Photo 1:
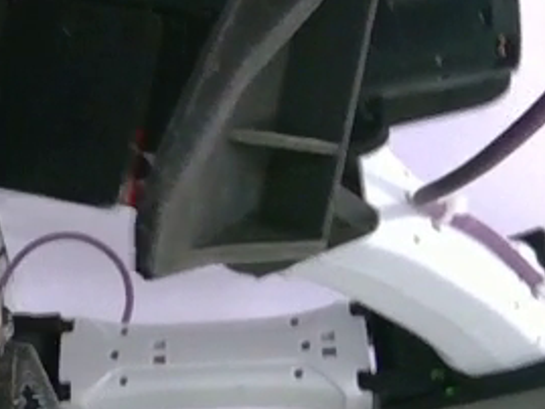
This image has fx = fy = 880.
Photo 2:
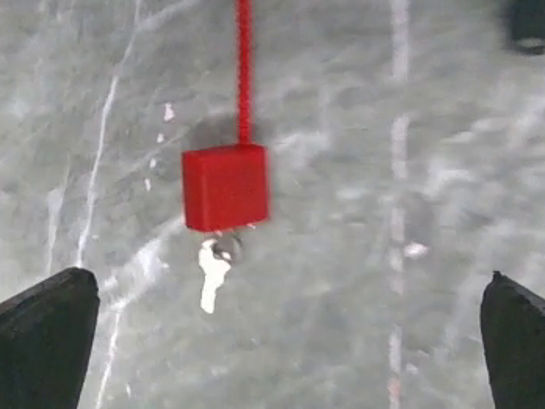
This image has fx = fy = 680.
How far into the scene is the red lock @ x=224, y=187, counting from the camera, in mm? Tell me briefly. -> Around 264 millimetres.
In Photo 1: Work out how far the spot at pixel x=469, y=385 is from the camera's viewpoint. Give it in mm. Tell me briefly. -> Roughly 519 millimetres from the viewpoint.
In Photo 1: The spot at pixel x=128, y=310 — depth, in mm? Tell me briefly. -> 898 millimetres from the camera.
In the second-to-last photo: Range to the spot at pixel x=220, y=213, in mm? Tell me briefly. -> That's 170 millimetres.
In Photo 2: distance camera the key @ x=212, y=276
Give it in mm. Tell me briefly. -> 295 millimetres.
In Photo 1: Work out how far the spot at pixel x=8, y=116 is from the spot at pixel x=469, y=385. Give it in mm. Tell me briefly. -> It comes to 368 millimetres.
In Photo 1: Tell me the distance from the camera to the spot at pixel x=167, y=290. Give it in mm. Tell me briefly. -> 889 millimetres from the camera.
